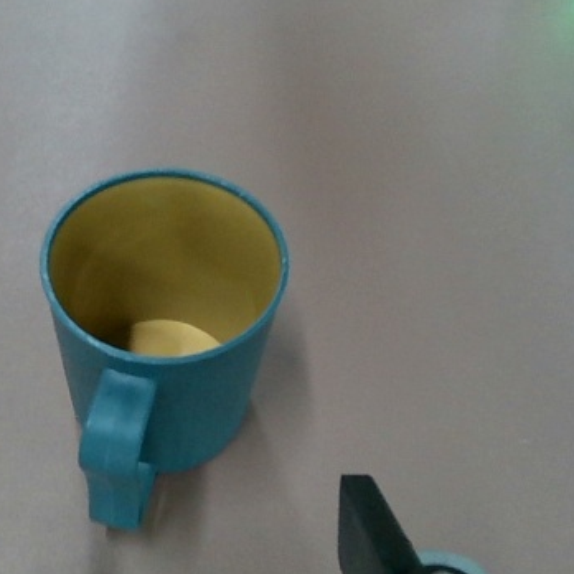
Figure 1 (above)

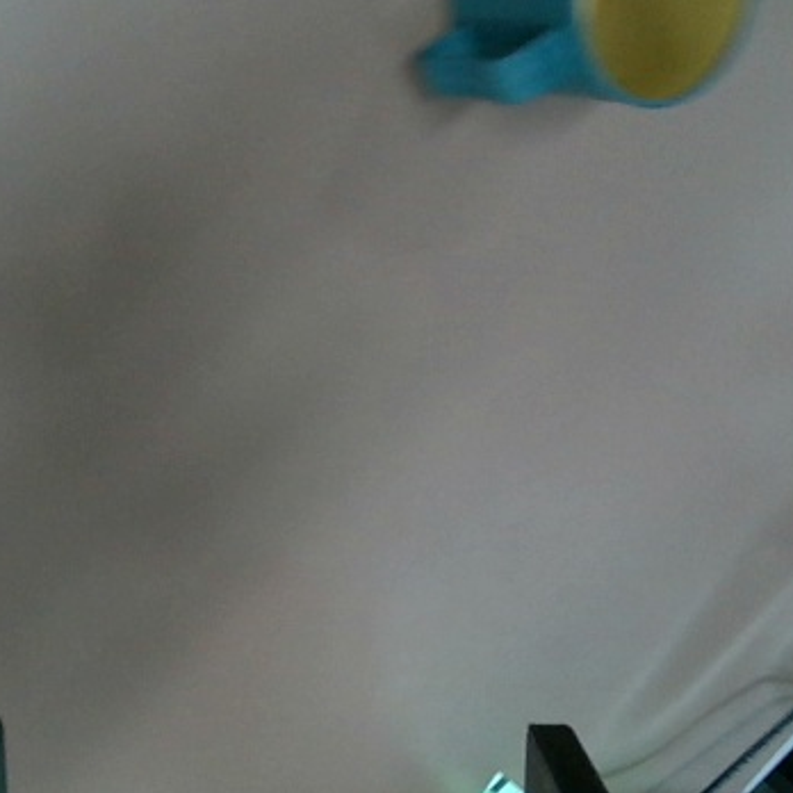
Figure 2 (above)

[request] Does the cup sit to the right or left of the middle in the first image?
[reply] Left
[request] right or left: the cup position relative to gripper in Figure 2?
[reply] Right
